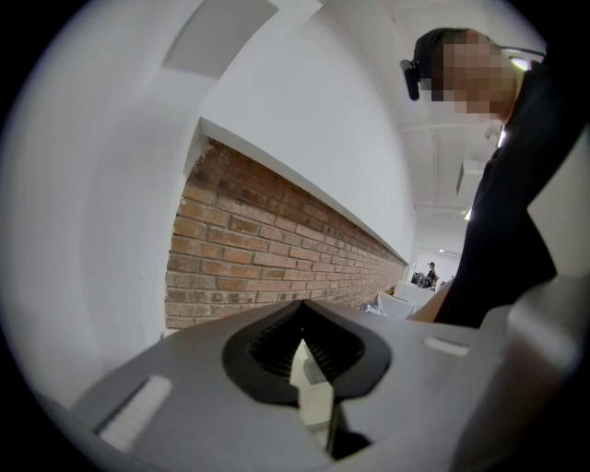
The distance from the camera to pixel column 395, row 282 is 2.942 meters.
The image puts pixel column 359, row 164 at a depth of 0.699 meters.
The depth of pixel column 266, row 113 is 0.331 meters.
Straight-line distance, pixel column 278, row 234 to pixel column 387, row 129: 1.489 meters.
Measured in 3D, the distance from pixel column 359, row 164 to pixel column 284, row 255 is 0.654 meters.
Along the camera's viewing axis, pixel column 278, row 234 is 0.607 meters out.
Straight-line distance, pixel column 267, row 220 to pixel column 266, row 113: 0.382 meters.
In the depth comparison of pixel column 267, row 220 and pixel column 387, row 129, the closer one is pixel column 267, row 220.
